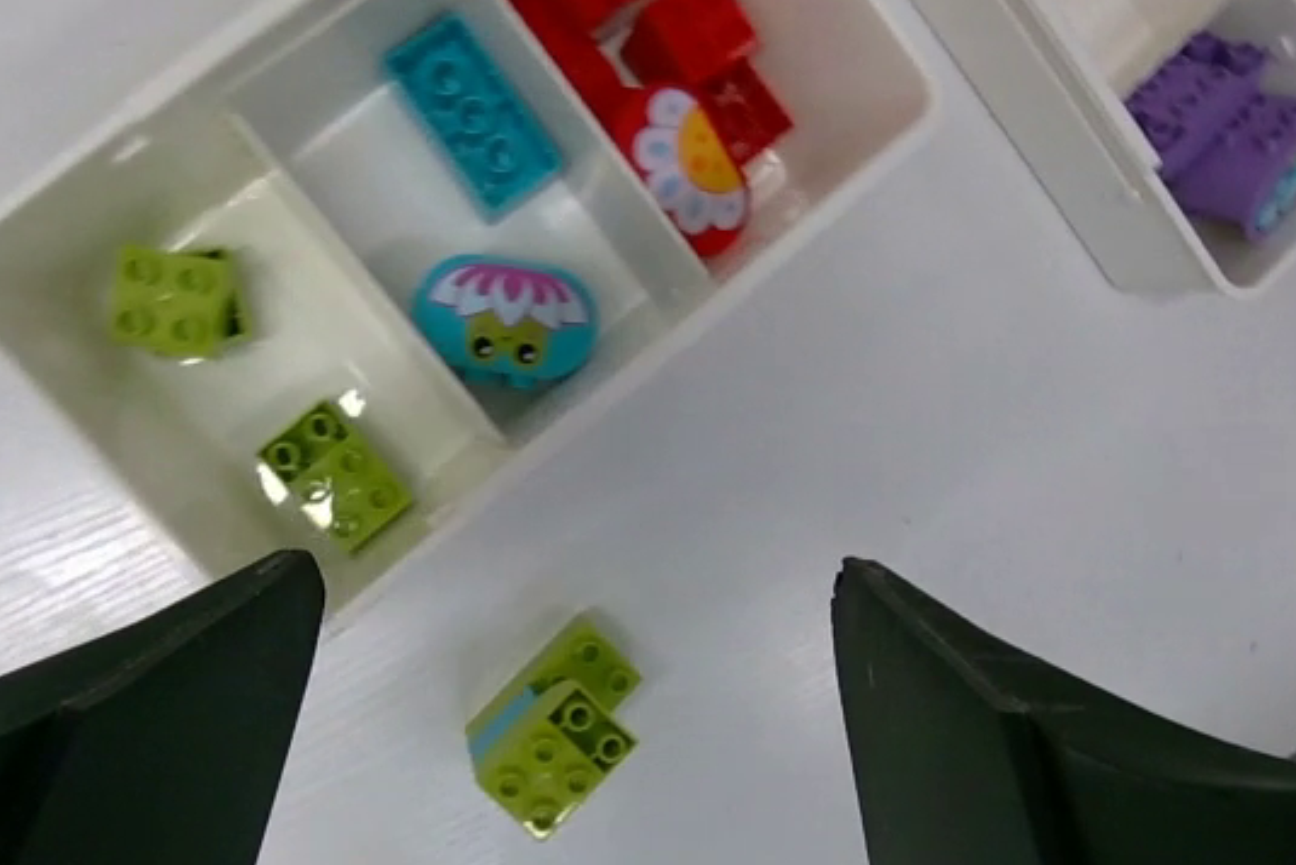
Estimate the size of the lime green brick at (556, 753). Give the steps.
Physical span: about 4.6 cm
Endpoints: (502, 808), (602, 708)
Apparent span = sqrt((602 - 502)^2 + (808 - 708)^2) = 141 px
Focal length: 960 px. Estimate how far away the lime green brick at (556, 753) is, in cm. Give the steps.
Distance from the camera = focal length * physical span / apparent span = 960 * 4.6 / 141 = 31.3 cm
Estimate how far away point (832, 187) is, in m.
0.299
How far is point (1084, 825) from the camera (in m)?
0.068
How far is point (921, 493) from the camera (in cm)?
40.5
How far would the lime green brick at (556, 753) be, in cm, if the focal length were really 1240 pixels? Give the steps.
Distance from the camera = focal length * physical span / apparent span = 1240 * 4.6 / 141 = 40.5 cm
